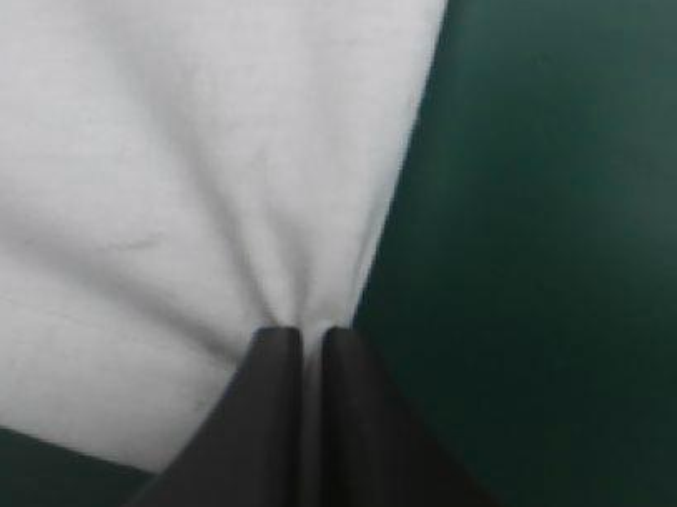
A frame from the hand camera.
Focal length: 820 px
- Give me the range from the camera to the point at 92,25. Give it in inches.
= 5.6
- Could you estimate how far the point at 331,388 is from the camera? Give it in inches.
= 4.0
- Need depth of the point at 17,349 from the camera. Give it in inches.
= 5.9
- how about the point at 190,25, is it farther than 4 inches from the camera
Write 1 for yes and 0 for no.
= 1
